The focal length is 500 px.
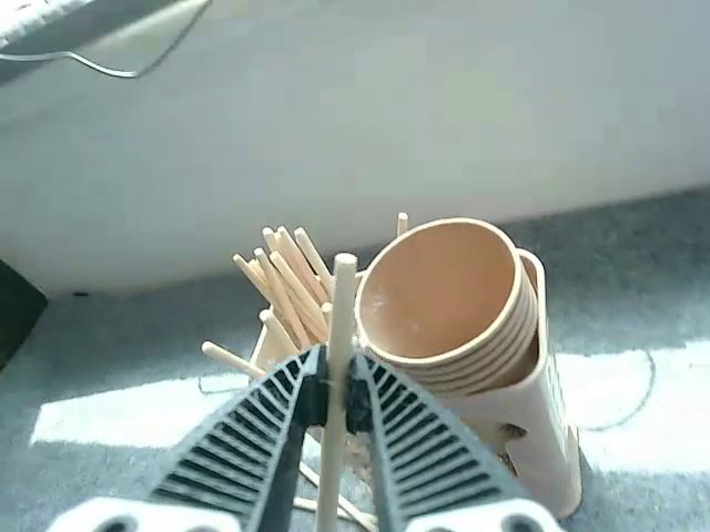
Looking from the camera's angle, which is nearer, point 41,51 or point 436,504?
point 436,504

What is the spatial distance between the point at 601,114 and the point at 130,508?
0.414 m

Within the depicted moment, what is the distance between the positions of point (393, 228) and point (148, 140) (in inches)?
9.74

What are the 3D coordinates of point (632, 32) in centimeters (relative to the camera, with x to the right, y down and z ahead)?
(18.1, -15.9, 34.1)

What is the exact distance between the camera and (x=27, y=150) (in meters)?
0.497

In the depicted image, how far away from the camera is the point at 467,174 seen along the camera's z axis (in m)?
0.448

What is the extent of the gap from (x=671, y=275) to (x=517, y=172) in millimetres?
146

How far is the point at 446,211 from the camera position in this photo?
0.482m

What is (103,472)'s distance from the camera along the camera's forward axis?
47.3 cm

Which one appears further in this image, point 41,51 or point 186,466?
point 41,51

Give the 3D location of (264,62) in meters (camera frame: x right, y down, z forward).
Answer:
(-0.081, -0.160, 0.393)

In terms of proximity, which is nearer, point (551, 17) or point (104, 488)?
point (551, 17)

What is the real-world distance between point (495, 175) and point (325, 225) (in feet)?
0.582

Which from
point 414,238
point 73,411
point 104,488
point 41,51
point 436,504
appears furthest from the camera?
point 73,411

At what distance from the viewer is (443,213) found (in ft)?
1.592

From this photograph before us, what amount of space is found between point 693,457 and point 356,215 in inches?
13.16

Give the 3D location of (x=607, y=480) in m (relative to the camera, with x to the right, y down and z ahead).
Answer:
(0.146, 0.131, 0.306)

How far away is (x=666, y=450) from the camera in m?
0.304

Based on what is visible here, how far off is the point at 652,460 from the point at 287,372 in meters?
0.279

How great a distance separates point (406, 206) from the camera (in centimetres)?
48.5

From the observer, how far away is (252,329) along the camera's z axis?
1.723 ft

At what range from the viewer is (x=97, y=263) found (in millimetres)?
622

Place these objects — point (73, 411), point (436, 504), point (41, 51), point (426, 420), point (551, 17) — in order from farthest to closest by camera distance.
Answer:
point (73, 411) → point (41, 51) → point (551, 17) → point (426, 420) → point (436, 504)
